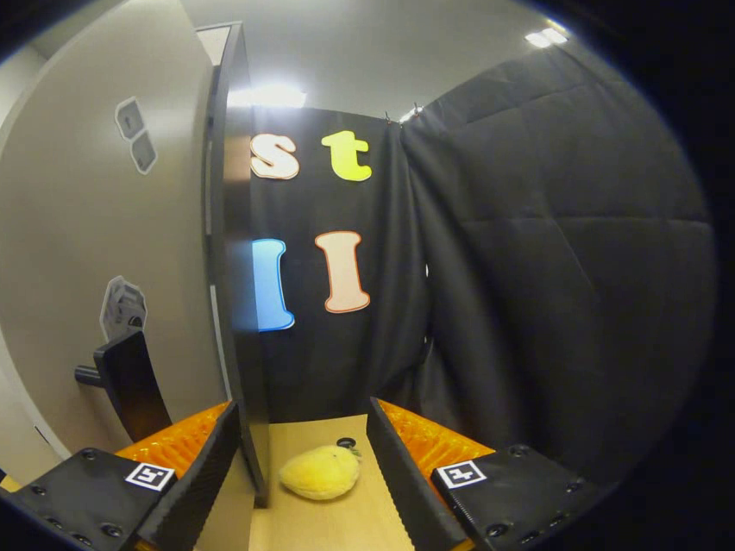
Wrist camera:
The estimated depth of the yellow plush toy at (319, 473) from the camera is 438 millimeters.
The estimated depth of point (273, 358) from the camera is 788 millimeters.
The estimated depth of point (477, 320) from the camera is 818 millimeters.
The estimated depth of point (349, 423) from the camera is 793 millimeters.
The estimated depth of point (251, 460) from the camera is 301 millimeters.
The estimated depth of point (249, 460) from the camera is 300 millimeters.
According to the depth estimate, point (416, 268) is 1050 millimeters from the camera.
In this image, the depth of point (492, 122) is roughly 656 millimeters.
